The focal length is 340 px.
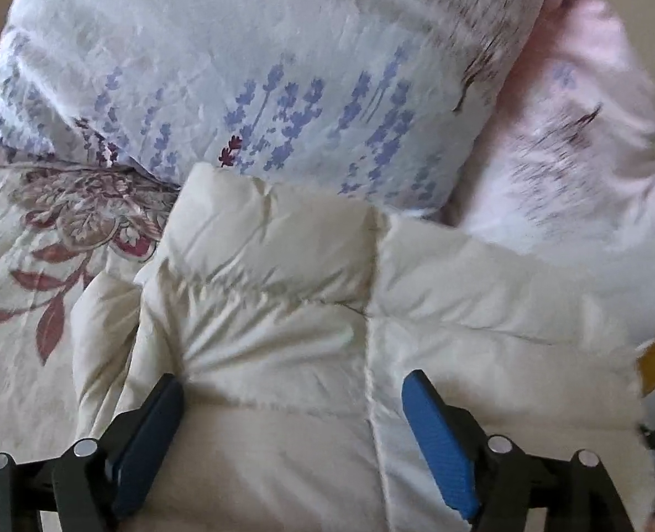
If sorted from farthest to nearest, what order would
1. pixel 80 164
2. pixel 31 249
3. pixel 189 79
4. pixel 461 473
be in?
pixel 80 164
pixel 189 79
pixel 31 249
pixel 461 473

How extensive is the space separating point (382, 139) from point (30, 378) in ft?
0.74

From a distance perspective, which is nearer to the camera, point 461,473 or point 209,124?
point 461,473

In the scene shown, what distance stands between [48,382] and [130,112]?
159mm

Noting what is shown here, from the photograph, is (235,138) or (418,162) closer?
(235,138)

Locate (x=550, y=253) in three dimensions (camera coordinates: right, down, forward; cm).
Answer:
(18.8, -1.3, 24.3)

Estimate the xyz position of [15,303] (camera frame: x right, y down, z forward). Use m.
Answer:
(-0.151, 0.015, 0.114)

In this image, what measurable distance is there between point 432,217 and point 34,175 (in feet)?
0.96

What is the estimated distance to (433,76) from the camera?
0.18m

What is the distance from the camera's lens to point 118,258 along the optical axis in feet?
0.53

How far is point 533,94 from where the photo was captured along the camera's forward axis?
218mm

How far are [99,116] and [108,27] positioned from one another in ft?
0.20

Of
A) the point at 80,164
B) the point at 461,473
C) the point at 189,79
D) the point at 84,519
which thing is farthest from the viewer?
the point at 80,164

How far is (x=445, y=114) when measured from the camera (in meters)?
0.20

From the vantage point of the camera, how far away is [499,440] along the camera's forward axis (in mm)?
73

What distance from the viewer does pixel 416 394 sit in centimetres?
10.8

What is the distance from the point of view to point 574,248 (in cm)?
24.0

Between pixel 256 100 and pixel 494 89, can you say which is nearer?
pixel 256 100

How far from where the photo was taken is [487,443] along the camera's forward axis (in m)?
0.07

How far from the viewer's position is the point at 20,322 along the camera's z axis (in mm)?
110

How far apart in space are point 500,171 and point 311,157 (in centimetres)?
15.0

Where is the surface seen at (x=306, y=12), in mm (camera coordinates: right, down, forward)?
(-7, -141, 151)

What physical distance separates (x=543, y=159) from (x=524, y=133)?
25mm
